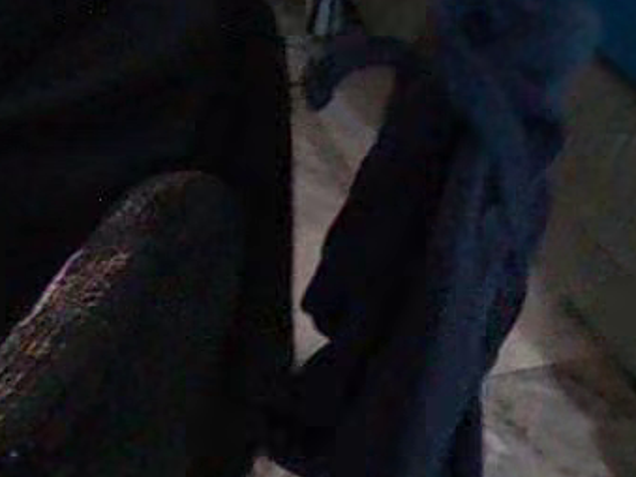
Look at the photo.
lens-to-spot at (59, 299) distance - 2.9 inches
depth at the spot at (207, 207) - 3.7 inches
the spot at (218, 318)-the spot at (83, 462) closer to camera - The spot at (83, 462)
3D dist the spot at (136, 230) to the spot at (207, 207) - 0.5 inches
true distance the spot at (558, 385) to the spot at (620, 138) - 14.8 inches
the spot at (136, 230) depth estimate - 3.2 inches
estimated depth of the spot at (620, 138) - 31.0 inches
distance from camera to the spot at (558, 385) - 39.6 inches
